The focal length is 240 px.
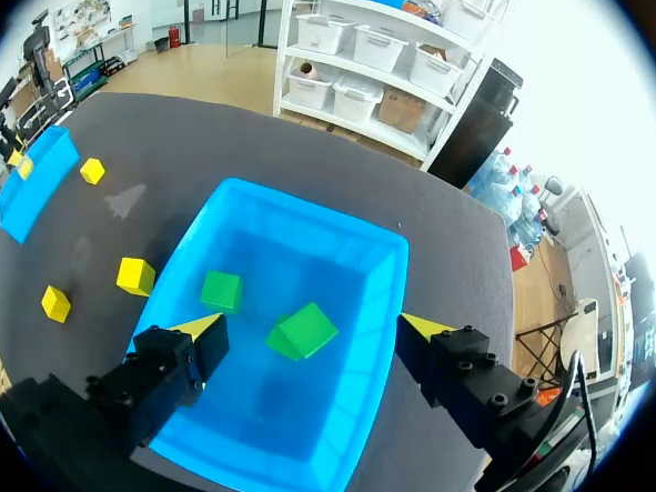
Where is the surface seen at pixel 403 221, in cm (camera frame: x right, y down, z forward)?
(9.8, -3.1, 29.3)

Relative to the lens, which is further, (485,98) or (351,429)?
(485,98)

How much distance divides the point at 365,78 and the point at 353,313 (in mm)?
1528

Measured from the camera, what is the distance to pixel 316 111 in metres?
1.327

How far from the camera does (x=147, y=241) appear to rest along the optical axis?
0.698 feet

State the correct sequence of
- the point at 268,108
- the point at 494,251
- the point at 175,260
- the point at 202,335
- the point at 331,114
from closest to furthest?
the point at 202,335, the point at 175,260, the point at 494,251, the point at 331,114, the point at 268,108

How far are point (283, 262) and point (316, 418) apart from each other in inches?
6.09

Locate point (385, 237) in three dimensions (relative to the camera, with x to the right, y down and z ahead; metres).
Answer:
(0.047, -0.007, 0.189)

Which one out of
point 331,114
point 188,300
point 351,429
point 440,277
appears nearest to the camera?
point 351,429

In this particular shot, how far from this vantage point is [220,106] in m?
0.346

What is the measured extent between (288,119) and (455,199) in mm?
1405

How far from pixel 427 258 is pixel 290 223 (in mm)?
176

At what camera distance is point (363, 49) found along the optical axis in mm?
905

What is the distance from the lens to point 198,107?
0.339 meters

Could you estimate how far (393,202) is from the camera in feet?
0.999

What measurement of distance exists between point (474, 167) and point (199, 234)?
1616 millimetres

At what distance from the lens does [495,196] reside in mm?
1045

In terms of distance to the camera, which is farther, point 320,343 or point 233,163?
point 233,163

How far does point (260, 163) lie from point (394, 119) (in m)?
1.356

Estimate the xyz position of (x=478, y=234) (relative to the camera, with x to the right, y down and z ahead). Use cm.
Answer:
(23.8, -1.5, 31.5)

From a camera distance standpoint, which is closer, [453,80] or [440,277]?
[440,277]

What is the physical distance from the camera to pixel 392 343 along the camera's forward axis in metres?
0.147

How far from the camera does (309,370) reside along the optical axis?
0.188 metres
